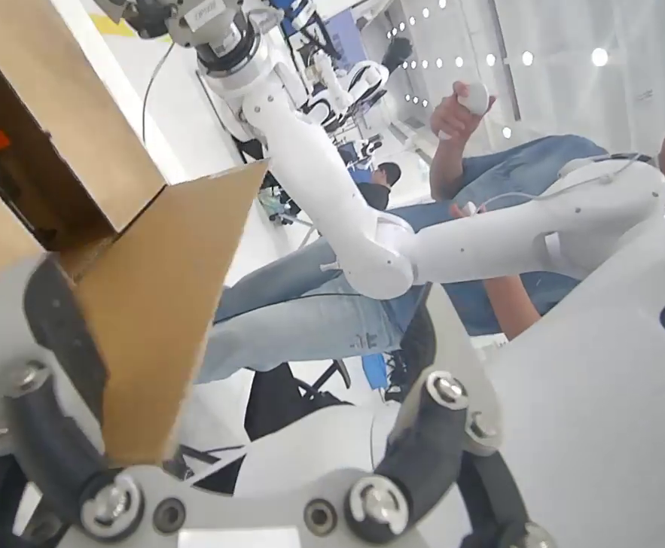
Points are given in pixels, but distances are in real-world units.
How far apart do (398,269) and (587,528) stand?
0.335 metres

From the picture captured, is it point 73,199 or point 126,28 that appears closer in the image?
point 73,199

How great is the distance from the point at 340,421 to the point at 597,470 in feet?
0.718

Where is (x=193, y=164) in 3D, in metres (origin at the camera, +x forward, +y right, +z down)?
(2.149, -0.864, -0.697)

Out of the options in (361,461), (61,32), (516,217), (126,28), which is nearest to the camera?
(61,32)

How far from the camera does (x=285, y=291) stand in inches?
39.42

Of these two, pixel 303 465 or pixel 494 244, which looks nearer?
pixel 303 465

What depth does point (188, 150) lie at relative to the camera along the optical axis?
212.9 centimetres

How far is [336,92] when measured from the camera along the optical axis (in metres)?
2.883

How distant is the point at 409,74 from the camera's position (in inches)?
274.66

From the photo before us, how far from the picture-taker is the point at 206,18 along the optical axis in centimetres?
29.0

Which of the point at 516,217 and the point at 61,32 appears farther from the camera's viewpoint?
the point at 516,217

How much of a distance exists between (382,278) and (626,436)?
322 millimetres

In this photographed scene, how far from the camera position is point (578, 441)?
294 millimetres

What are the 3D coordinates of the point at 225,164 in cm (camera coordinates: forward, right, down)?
(266.6, -81.0, -84.7)

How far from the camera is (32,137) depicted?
28.6 centimetres

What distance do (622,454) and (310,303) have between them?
0.713m

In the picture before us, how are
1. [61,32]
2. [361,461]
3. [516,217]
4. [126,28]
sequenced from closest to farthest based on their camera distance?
[61,32], [361,461], [516,217], [126,28]

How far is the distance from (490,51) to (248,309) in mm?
7733

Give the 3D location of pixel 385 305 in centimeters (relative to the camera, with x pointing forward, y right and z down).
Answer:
(92.1, 12.6, 7.7)

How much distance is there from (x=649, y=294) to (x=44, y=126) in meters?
0.463

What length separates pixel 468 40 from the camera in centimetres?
669.5

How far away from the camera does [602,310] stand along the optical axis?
33.9 centimetres
